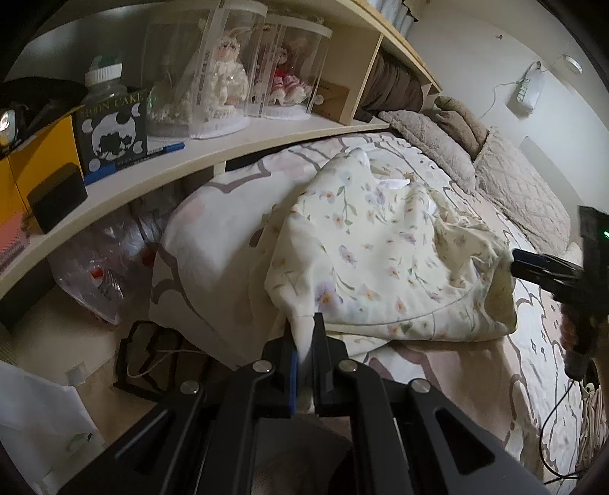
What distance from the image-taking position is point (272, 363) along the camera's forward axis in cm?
8.2

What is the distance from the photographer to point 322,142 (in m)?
0.41

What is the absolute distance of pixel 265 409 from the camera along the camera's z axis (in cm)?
6.4

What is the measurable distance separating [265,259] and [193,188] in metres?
0.18

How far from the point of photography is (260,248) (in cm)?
19.7

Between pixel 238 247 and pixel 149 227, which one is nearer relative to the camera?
pixel 238 247

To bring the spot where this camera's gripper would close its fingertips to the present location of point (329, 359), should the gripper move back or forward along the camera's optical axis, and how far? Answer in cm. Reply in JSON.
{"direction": "back", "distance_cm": 4.5}

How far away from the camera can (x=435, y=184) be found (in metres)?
0.51

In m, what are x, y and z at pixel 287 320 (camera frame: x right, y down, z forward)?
(-0.007, 0.029, 0.113)

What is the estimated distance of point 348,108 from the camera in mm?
421

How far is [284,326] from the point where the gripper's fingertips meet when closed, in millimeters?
22

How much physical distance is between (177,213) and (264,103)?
0.920 ft

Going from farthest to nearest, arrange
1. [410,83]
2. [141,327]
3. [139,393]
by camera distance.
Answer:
[410,83] → [141,327] → [139,393]

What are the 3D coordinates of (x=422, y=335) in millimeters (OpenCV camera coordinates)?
(100, 62, 171)

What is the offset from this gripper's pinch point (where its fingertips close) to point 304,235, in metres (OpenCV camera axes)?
(0.002, -0.051, 0.023)

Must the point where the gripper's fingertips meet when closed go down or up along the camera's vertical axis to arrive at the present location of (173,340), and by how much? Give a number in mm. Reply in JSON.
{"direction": "down", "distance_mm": 90}

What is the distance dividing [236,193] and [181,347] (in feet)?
0.81

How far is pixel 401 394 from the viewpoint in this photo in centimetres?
6.7

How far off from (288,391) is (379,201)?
23.5cm

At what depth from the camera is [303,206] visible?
0.19 metres

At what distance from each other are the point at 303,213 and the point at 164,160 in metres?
0.18

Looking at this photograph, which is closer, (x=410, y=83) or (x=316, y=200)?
(x=316, y=200)

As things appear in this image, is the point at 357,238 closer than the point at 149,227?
Yes

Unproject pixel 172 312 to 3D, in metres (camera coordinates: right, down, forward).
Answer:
(-0.153, 0.060, 0.244)

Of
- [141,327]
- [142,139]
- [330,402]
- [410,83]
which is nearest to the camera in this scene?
[330,402]

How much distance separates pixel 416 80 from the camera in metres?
0.63
